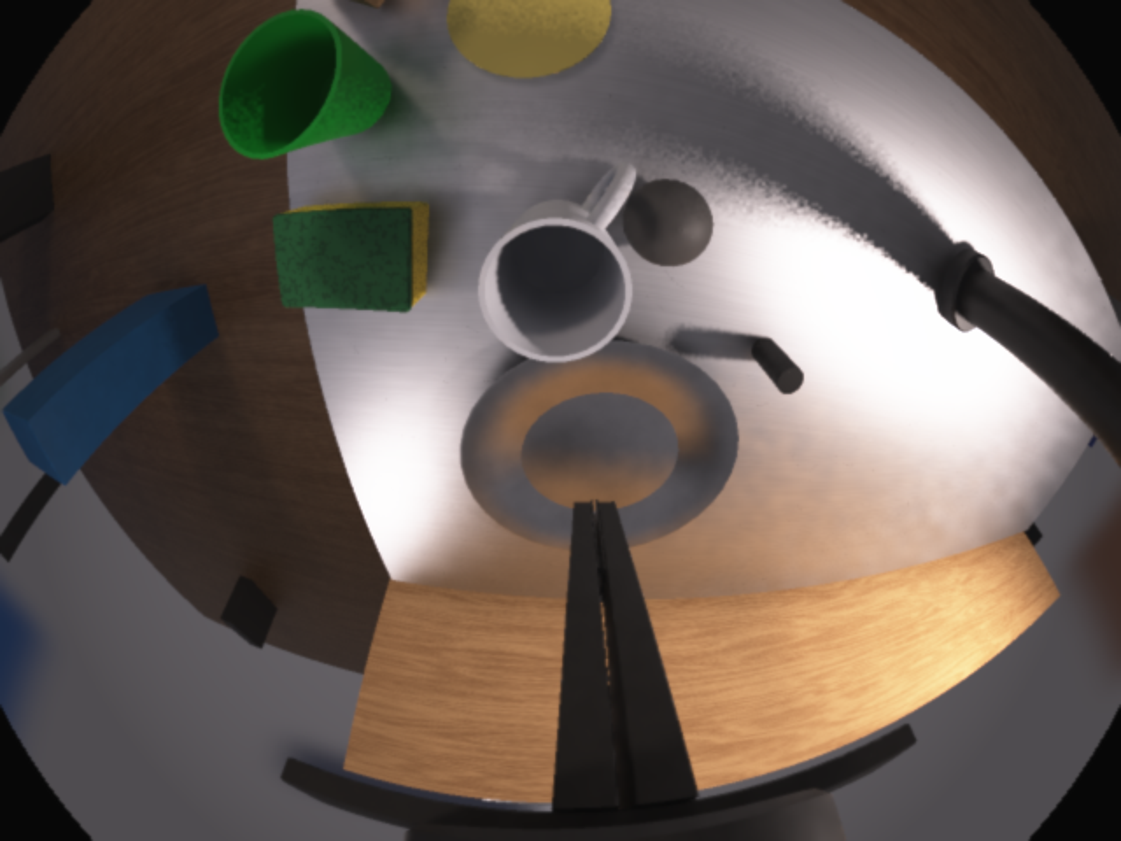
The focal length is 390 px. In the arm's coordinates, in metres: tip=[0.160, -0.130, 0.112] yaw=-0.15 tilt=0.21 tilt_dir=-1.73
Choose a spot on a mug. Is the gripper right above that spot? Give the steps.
Mug: pixel (561, 275)
Going straight down, the gripper lands at: (577, 314)
Error right in the picture ≈ -0.012 m
Error up in the picture ≈ 0.032 m
Picture right, in the arm's axes = (cos(yaw), sin(yaw)) = (cos(-0.15), sin(-0.15)) = (0.989, -0.149)
Picture up, in the arm's axes = (-sin(yaw), cos(yaw)) = (0.149, 0.989)
Move = error right · picture right + error up · picture up = -0.012 · (0.989, -0.149) + 0.032 · (0.149, 0.989) = (-0.007, 0.033) m
New position = tip + move = (0.160, -0.130) + (-0.007, 0.033) = (0.153, -0.097) m
Distance to move = √((-0.007)² + 0.033²) = 0.034 m
Lined up (within 0.02 m)? 0.034 ≥ 0.02, so no
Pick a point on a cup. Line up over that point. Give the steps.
Cup: pixel (298, 86)
Going straight down, the gripper lands at: (577, 314)
Error right in the picture ≈ -0.182 m
Error up in the picture ≈ 0.195 m
Picture right, in the arm's axes = (cos(yaw), sin(yaw)) = (cos(-0.15), sin(-0.15)) = (0.989, -0.149)
Picture up, in the arm's axes = (-sin(yaw), cos(yaw)) = (0.149, 0.989)
Move = error right · picture right + error up · picture up = -0.182 · (0.989, -0.149) + 0.195 · (0.149, 0.989) = (-0.151, 0.220) m
New position = tip + move = (0.160, -0.130) + (-0.151, 0.220) = (0.009, 0.090) m
Distance to move = √((-0.151)² + 0.220²) = 0.267 m
Lined up already (within 0.02 m)? 0.267 ≥ 0.02, so no
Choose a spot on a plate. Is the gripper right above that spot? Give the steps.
Plate: pixel (599, 444)
Going straight down, the gripper lands at: (577, 314)
Error right in the picture ≈ 0.021 m
Error up in the picture ≈ -0.121 m
Picture right, in the arm's axes = (cos(yaw), sin(yaw)) = (cos(-0.15), sin(-0.15)) = (0.989, -0.149)
Picture up, in the arm's axes = (-sin(yaw), cos(yaw)) = (0.149, 0.989)
Move = error right · picture right + error up · picture up = 0.021 · (0.989, -0.149) + (-0.121) · (0.149, 0.989) = (0.003, -0.123) m
New position = tip + move = (0.160, -0.130) + (0.003, -0.123) = (0.163, -0.253) m
Distance to move = √(0.003² + (-0.123)²) = 0.123 m
Lined up (within 0.02 m)? 0.123 ≥ 0.02, so no
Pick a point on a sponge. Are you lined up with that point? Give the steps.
Sponge: pixel (352, 254)
Going straight down, the gripper lands at: (577, 314)
Error right in the picture ≈ -0.147 m
Error up in the picture ≈ 0.067 m
Picture right, in the arm's axes = (cos(yaw), sin(yaw)) = (cos(-0.15), sin(-0.15)) = (0.989, -0.149)
Picture up, in the arm's axes = (-sin(yaw), cos(yaw)) = (0.149, 0.989)
Move = error right · picture right + error up · picture up = -0.147 · (0.989, -0.149) + 0.067 · (0.149, 0.989) = (-0.135, 0.088) m
New position = tip + move = (0.160, -0.130) + (-0.135, 0.088) = (0.025, -0.042) m
Distance to move = √((-0.135)² + 0.088²) = 0.161 m
Lined up (within 0.02 m)? 0.161 ≥ 0.02, so no
